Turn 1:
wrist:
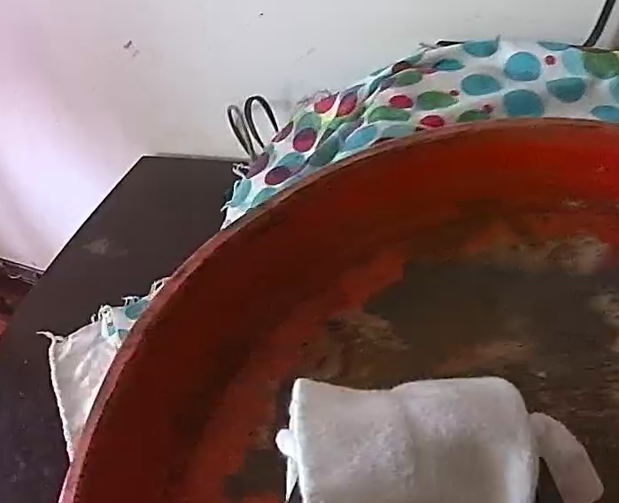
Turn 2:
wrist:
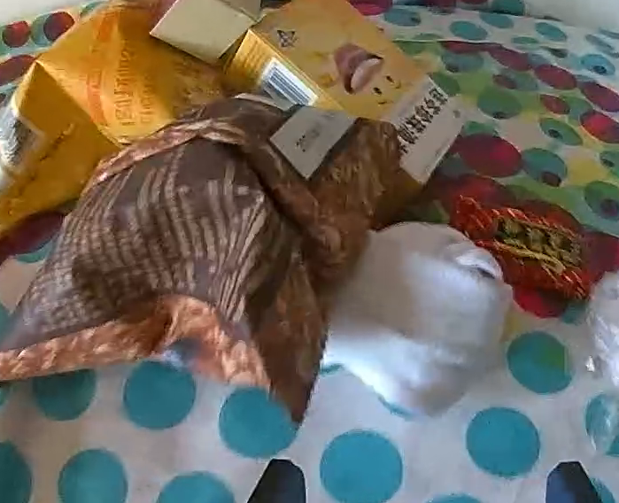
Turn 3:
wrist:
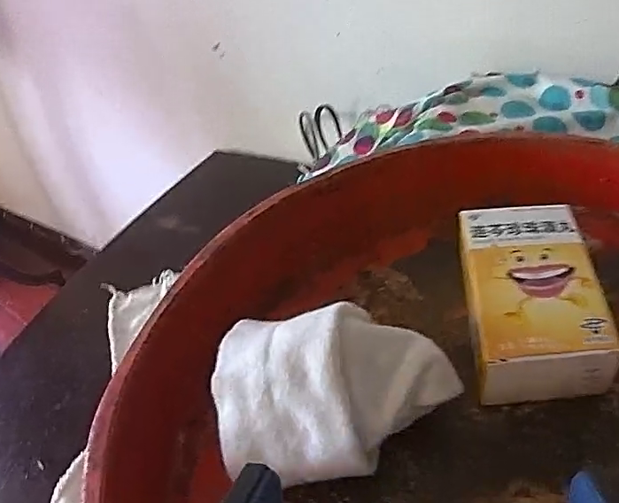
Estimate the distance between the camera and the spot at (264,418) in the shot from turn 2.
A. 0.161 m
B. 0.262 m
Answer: A.
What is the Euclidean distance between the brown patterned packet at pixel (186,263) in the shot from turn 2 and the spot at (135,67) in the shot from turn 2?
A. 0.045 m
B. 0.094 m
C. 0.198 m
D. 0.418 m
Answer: B.
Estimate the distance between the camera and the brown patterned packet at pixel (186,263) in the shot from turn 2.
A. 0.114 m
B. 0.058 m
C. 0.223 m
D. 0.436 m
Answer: A.
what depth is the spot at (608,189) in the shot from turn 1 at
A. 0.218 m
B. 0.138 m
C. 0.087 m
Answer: A.
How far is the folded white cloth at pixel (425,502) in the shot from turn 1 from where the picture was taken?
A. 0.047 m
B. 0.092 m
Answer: B.
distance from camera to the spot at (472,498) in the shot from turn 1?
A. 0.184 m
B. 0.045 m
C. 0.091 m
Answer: C.
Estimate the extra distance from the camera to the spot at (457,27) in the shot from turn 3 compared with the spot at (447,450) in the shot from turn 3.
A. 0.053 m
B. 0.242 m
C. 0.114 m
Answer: B.
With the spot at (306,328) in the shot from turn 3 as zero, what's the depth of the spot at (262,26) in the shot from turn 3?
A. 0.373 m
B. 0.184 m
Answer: A.
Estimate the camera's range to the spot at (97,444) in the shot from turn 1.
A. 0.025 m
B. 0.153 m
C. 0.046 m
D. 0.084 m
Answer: B.
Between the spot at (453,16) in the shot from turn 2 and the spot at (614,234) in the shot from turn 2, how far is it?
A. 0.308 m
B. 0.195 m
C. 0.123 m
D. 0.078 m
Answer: B.
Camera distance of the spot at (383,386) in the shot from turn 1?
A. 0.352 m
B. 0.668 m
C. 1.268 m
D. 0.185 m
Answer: D.
